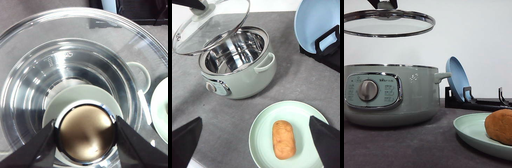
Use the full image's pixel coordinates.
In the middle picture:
A ruler laid along the orange-brown potato seen at (284, 139) would read about 3.5 inches.
The pale green plate seen at (263, 129) and the blue plate seen at (319, 24) sit about 15.4 inches from each other.
For the orange-brown potato seen at (284, 139) versus the blue plate seen at (319, 24), the deeper object is the blue plate.
